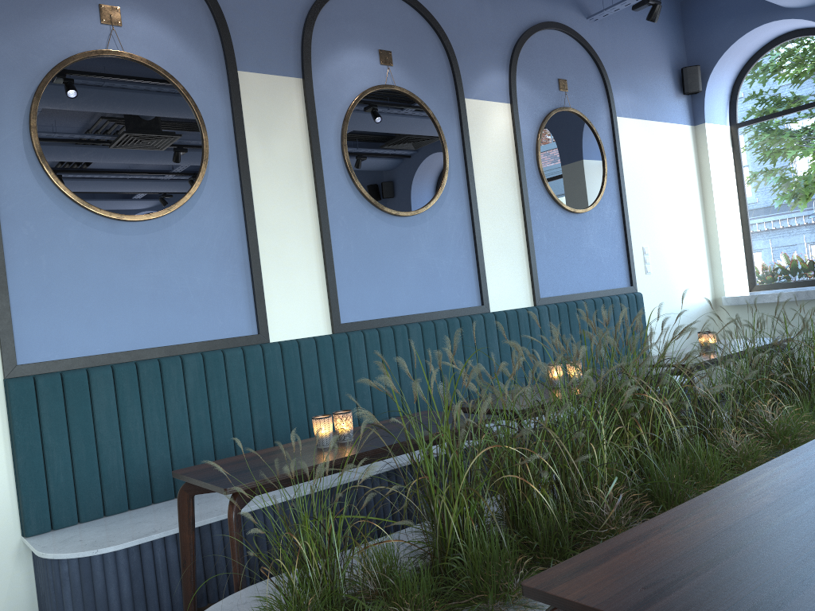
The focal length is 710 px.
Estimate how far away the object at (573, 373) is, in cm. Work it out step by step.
Edge pixels: (574, 363), (574, 381)
Physical size ≈ 9.5 cm
Size in pixels = 381 − 363 = 18 px
Distance from the camera = focal length × physical size / size in pixels = 710 × 9.5 / 18 = 374.7 cm
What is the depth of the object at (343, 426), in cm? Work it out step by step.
Edge pixels: (342, 410), (345, 443)
Physical size ≈ 13.1 cm
Size in pixels = √((345 − 342)² + (443 − 410)²) = 33 px
Distance from the camera = focal length × physical size / size in pixels = 710 × 13.1 / 33 = 281.8 cm
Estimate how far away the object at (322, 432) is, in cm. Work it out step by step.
Edge pixels: (321, 415), (326, 449)
Physical size ≈ 13.4 cm
Size in pixels = √((326 − 321)² + (449 − 415)²) = 34 px
Distance from the camera = focal length × physical size / size in pixels = 710 × 13.4 / 34 = 279.8 cm
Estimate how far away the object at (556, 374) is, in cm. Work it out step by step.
Edge pixels: (555, 364), (555, 385)
Physical size ≈ 11.1 cm
Size in pixels = 385 − 364 = 21 px
Distance from the camera = focal length × physical size / size in pixels = 710 × 11.1 / 21 = 375.3 cm
